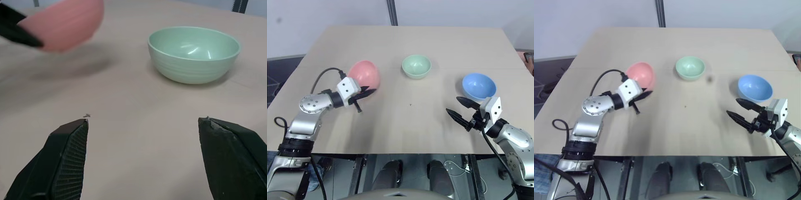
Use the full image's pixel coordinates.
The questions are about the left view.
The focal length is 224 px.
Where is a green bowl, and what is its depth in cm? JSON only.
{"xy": [193, 52], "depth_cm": 37.6}
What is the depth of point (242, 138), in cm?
7.1
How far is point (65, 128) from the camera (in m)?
0.083
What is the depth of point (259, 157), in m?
0.063
